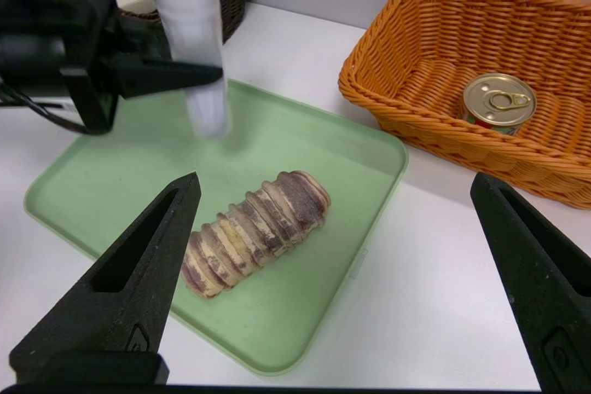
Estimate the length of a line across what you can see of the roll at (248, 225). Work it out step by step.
Real size ≈ 6.4 cm
Edges: (234, 204), (272, 262)
Size in pixels = √((272 - 234)² + (262 - 204)²) = 69 px
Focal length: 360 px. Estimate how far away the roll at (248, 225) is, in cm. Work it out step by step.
Distance from the camera = focal length · real size / size in pixels = 360 · 6.4 / 69 = 33.4 cm
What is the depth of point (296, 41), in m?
0.501
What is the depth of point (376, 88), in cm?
37.8
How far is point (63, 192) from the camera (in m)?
0.419
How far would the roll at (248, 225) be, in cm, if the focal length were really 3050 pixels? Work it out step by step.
Distance from the camera = focal length · real size / size in pixels = 3050 · 6.4 / 69 = 282.9 cm
